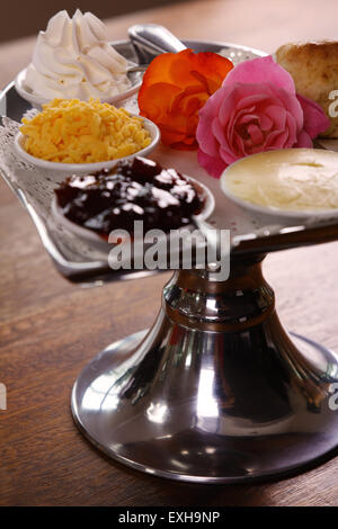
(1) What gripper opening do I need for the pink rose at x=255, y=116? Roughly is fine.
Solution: ~7 centimeters
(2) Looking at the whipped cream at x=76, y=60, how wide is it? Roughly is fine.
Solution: ~6 centimeters
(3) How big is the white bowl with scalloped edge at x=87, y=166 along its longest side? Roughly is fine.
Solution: ~8 centimeters
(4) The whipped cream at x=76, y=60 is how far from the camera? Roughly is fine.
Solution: ~76 centimeters
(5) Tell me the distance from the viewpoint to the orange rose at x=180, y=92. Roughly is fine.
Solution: ~69 centimeters
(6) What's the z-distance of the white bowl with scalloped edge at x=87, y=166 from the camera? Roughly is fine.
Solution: ~64 centimeters
